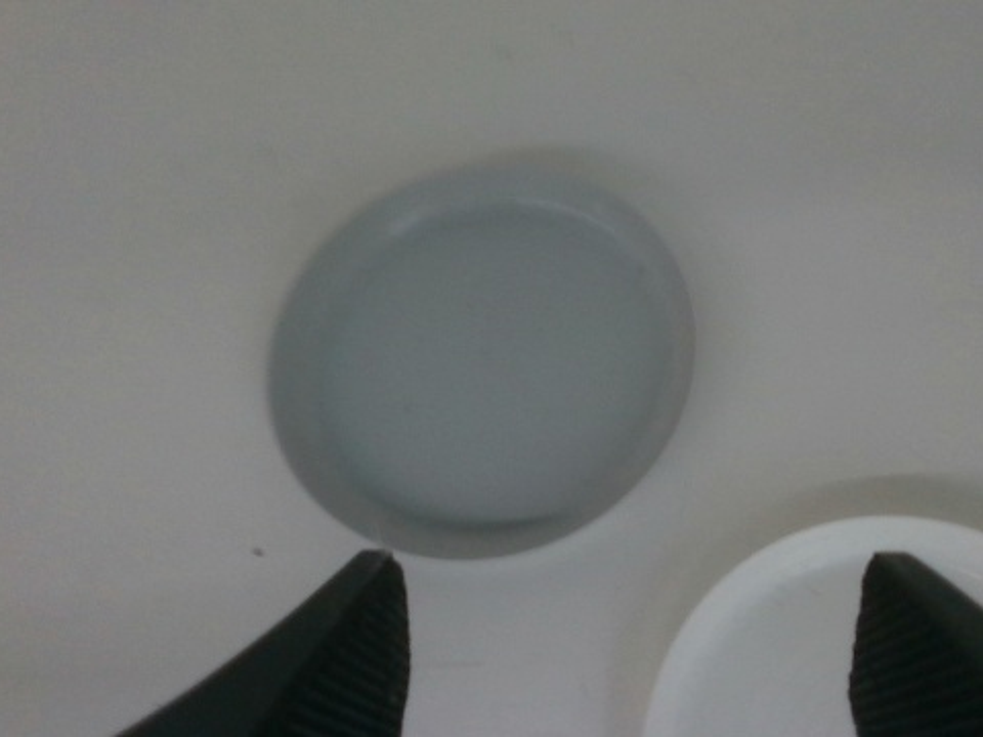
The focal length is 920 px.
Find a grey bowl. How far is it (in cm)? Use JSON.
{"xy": [484, 379], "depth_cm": 41.5}
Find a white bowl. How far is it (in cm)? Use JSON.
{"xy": [787, 645], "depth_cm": 36.5}
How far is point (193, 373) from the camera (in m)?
0.426
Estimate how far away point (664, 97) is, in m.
0.462
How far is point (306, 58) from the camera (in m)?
0.489
